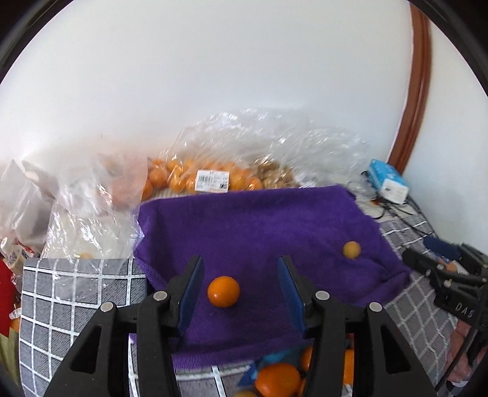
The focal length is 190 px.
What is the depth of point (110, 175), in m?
0.232
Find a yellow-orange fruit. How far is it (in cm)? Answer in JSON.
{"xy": [351, 249], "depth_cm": 22.7}
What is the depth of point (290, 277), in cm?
9.1
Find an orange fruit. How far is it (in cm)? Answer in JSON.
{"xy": [223, 291], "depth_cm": 16.6}
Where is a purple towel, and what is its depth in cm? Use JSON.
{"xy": [259, 226], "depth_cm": 27.1}
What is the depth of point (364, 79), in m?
0.321
